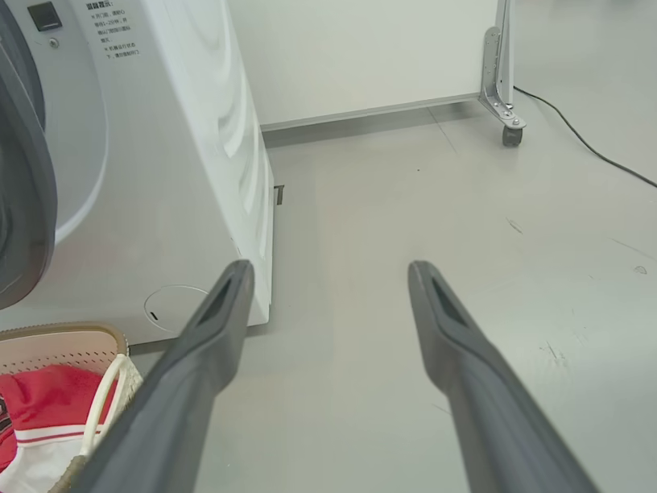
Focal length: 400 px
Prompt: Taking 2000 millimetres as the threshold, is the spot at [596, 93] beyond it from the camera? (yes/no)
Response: No

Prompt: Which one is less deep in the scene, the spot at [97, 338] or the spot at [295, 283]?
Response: The spot at [97, 338]

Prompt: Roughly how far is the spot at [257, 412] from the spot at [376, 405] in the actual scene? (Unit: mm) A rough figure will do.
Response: 165 millimetres

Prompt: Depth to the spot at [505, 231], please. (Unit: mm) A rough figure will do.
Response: 752 millimetres

